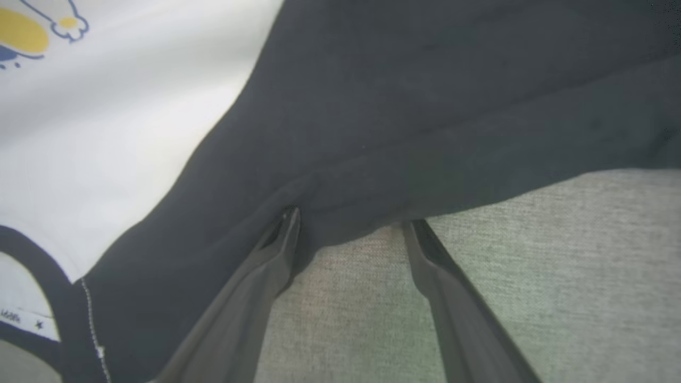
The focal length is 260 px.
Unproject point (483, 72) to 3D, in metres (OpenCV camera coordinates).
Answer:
(0.047, -0.039, 0.086)

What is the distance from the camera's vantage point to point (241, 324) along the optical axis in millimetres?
62

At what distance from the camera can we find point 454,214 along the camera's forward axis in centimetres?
9.0

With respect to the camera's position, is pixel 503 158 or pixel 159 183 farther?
pixel 159 183

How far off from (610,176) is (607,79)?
3.2cm

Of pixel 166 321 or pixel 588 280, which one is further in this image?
pixel 166 321

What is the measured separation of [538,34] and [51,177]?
0.213 meters

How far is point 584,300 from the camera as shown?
8.5 cm

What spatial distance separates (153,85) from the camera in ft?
0.344

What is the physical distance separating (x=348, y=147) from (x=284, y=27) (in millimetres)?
50

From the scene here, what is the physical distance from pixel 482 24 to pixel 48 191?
201 mm

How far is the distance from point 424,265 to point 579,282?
0.186 ft

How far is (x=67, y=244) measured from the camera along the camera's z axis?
0.116m

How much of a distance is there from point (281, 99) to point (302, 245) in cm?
5.5

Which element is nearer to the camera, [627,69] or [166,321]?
[627,69]

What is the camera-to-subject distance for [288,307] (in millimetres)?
102

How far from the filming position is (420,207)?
91mm

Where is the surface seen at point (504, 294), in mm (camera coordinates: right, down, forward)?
(57, 36, 89)

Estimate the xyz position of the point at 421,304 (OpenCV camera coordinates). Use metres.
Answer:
(0.029, 0.041, 0.094)

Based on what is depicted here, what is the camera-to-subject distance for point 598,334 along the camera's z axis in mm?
85

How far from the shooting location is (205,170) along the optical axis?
10.3 cm
